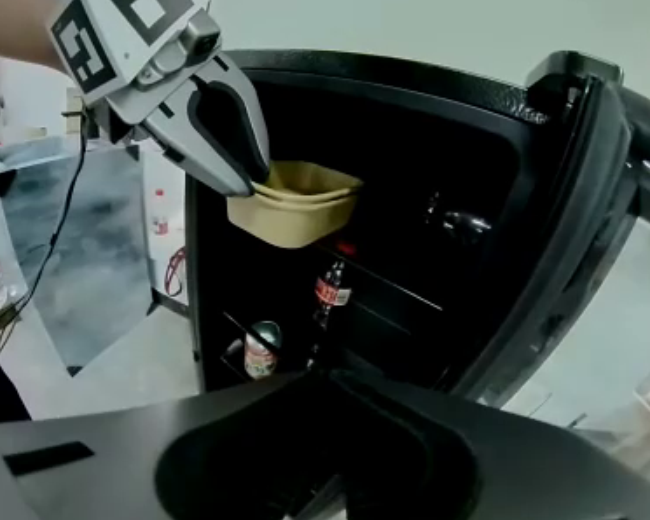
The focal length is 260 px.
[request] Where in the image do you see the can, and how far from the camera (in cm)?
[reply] (261, 348), 44.0 cm
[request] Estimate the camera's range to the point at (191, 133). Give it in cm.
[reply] about 17.1 cm
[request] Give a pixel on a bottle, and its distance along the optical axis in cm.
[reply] (329, 285), 40.5 cm
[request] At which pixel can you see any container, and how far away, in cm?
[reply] (289, 201), 22.2 cm
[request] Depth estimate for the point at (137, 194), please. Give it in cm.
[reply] about 90.2 cm
